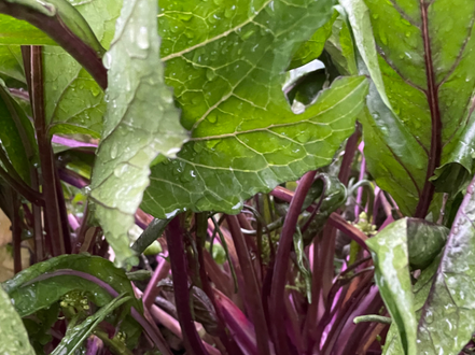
Relative to the camera, the wet leaf at (74, 287) sits at a depth of 35.0 cm.
From where the picture was taken, the spot at pixel (195, 24) is about 29.5 cm away.
The spot at pixel (120, 216) has a depth from the camera of 24.3 cm.
The spot at pixel (213, 47) is farther from the camera than the spot at pixel (7, 5) by 6.0 cm.
The Euclidean distance from the wet leaf at (74, 287) to the spot at pixel (7, 5) measures 16.0 cm.
